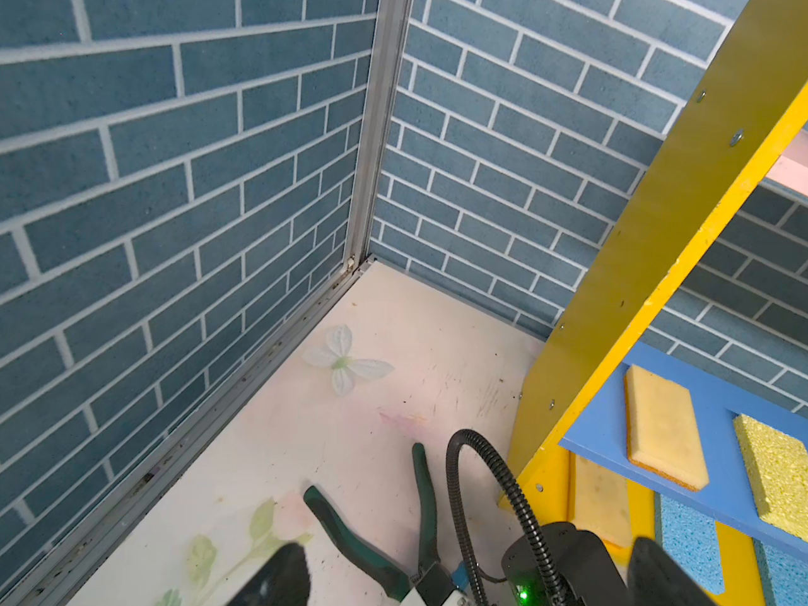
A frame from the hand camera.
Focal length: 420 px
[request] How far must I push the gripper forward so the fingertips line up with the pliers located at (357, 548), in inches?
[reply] 8.2 in.
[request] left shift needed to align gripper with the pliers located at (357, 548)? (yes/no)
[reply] Yes.
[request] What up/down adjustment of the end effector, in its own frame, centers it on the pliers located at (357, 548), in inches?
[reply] Down 11.0 in.
